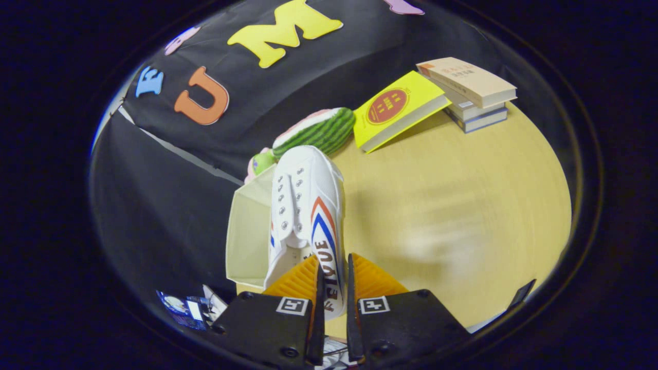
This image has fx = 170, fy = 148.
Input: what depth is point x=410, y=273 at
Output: 0.133 m
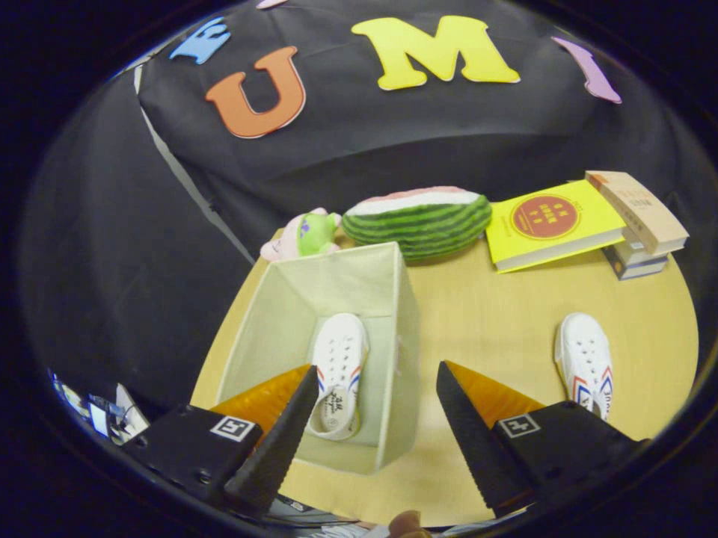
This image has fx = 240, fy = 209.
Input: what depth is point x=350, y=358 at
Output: 0.286 m
